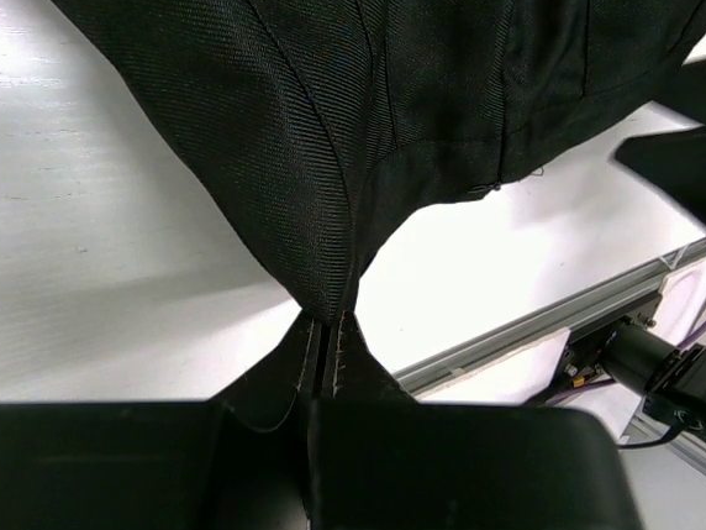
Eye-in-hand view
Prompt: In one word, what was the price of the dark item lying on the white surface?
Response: Unknown

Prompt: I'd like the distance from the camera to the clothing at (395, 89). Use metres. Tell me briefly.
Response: The clothing at (395, 89) has a depth from the camera of 0.202 m.

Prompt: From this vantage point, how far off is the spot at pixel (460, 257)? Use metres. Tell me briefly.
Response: From the viewpoint of this photo, the spot at pixel (460, 257) is 0.306 m away.

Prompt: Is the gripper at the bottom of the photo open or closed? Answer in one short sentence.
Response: The gripper is closed, with its fingertips brought together.

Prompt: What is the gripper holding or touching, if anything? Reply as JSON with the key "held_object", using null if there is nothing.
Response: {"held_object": "black fabric"}

